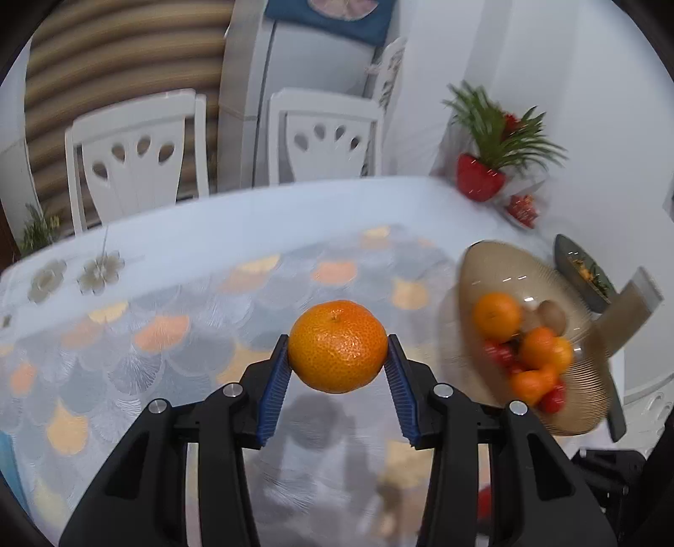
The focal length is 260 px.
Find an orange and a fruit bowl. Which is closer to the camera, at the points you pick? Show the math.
Orange: pixel (338, 344), depth ≈ 10.0 cm
Fruit bowl: pixel (492, 266), depth ≈ 30.3 cm
Comparison: 10.0 < 30.3
Answer: orange
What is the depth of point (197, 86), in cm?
98.8
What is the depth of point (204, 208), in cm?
36.4
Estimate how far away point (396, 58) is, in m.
0.607
